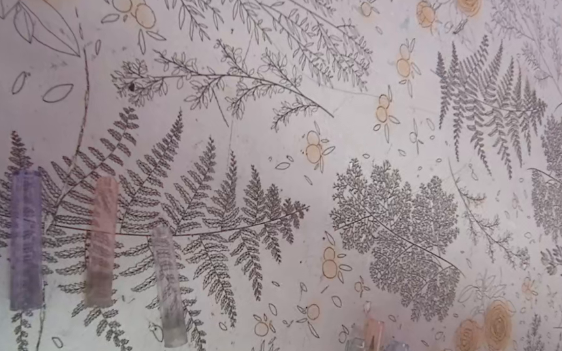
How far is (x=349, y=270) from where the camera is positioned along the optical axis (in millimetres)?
248

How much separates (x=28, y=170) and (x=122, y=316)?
6.4 centimetres

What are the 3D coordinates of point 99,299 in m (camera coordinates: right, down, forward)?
(-0.072, 0.046, 0.166)

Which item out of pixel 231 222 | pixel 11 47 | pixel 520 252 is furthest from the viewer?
pixel 520 252

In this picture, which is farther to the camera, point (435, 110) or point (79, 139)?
point (435, 110)

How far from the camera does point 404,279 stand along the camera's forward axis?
0.275 m

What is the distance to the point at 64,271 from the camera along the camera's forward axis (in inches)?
6.33

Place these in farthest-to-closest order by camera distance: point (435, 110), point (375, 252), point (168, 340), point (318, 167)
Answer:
1. point (435, 110)
2. point (375, 252)
3. point (318, 167)
4. point (168, 340)

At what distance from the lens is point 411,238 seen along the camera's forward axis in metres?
0.282

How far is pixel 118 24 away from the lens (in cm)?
18.2

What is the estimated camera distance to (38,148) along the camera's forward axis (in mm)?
160

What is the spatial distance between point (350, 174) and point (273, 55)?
0.249ft

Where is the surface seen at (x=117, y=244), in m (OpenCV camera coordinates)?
(-0.067, 0.027, 0.173)

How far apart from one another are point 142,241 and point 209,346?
0.179ft

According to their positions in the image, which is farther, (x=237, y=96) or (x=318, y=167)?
(x=318, y=167)

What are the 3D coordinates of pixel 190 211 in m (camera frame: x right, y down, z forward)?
(-0.041, 0.016, 0.193)

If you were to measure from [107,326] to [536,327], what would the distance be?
34.7 centimetres

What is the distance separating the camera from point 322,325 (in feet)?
0.764

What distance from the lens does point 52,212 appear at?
0.526 feet

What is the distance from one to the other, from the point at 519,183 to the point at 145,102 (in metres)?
0.307

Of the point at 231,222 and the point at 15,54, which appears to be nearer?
the point at 15,54

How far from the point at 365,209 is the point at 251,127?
0.087 m

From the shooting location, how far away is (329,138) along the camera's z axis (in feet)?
0.810
